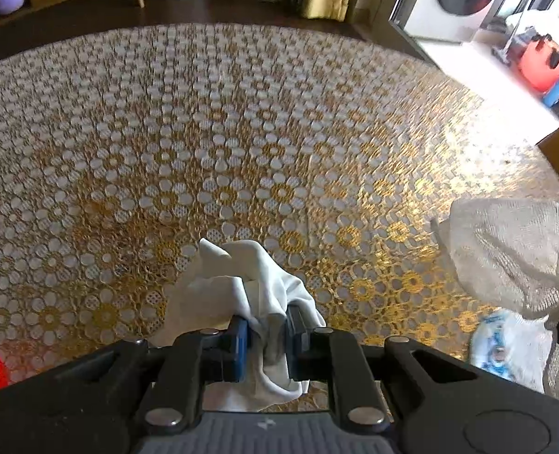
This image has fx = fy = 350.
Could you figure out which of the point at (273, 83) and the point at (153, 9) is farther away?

The point at (153, 9).

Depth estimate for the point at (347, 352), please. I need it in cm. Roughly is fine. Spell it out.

Nine centimetres.

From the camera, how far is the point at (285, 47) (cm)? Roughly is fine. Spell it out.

Forty centimetres.

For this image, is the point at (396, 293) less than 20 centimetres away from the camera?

No.

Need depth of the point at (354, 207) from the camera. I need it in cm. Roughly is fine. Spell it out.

Thirty centimetres.

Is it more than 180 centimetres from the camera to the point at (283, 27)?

No.

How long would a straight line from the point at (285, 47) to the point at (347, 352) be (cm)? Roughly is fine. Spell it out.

Forty-one centimetres.

